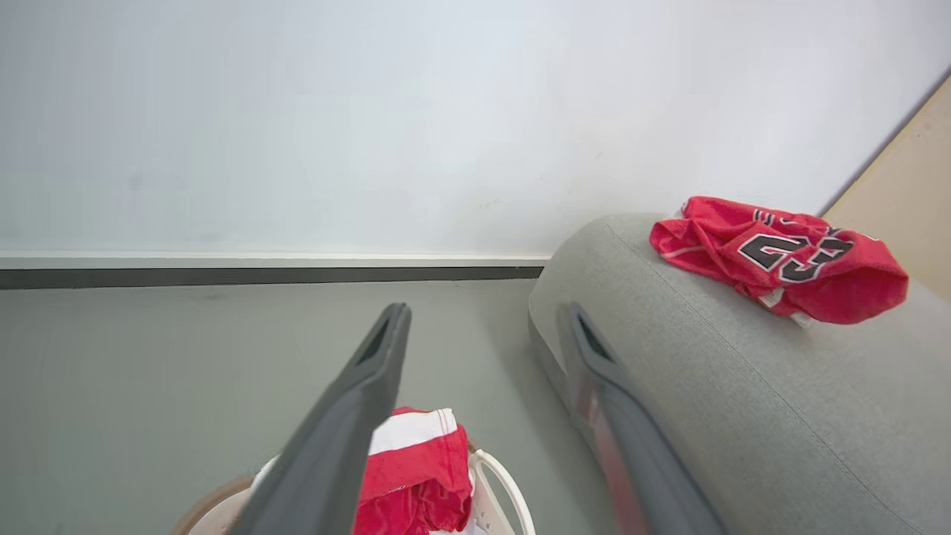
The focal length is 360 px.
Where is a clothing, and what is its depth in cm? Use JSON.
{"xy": [817, 270], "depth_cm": 36.2}
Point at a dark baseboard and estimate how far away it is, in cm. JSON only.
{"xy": [470, 273], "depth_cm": 87.0}
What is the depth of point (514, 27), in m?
0.545
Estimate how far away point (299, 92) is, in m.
0.500
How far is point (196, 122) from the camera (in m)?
0.477
